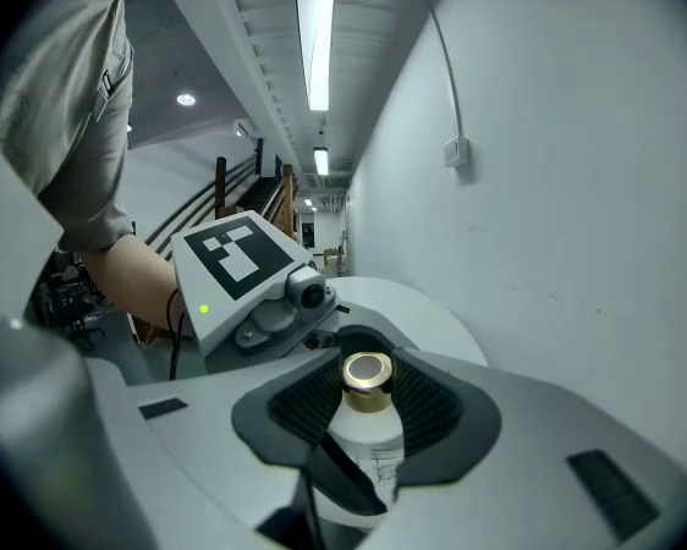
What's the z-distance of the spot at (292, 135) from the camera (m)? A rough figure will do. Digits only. 2.41
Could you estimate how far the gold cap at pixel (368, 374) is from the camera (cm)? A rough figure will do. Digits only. 11
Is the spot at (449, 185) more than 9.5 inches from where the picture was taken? yep
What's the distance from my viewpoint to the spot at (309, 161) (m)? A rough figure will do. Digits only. 3.58
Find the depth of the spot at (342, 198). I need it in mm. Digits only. 4543
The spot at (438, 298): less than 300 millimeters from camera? nope
